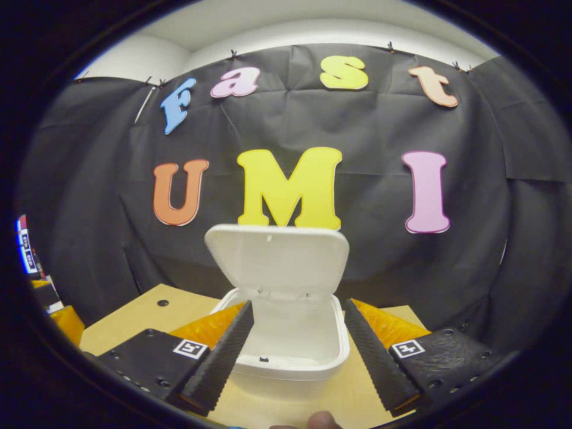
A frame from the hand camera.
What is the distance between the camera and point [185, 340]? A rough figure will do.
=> ~7cm
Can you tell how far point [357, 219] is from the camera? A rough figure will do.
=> ~56cm
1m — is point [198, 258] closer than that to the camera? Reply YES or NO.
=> YES
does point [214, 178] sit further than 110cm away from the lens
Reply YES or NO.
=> NO
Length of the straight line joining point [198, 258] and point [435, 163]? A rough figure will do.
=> ~92cm
